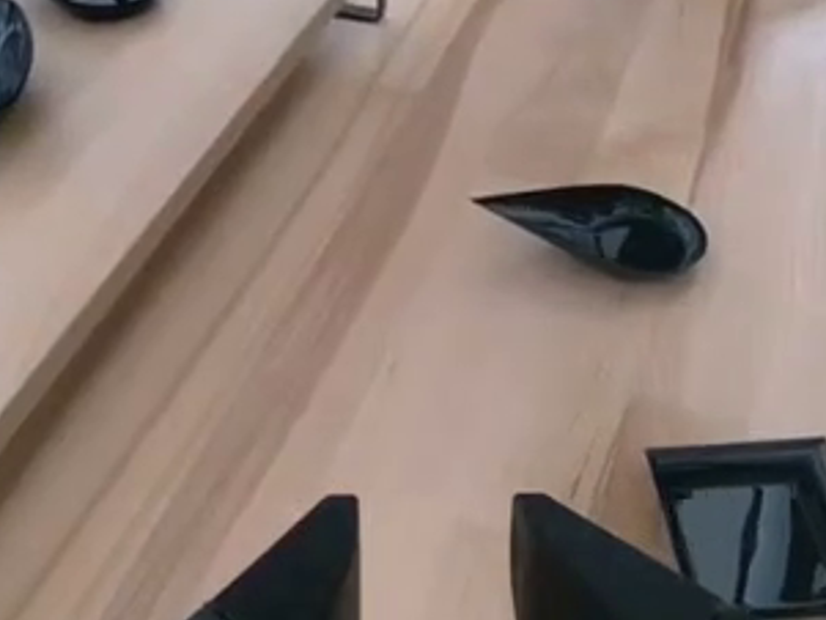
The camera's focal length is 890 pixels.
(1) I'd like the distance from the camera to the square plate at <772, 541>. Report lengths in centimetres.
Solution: I'd estimate 28.8 centimetres.
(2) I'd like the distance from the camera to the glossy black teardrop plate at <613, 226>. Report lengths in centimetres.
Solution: I'd estimate 35.7 centimetres.
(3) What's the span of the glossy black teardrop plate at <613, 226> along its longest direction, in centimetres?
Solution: 8.0 centimetres or so.
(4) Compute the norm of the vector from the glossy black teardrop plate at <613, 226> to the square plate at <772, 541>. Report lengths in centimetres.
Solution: I'd say 13.8 centimetres.
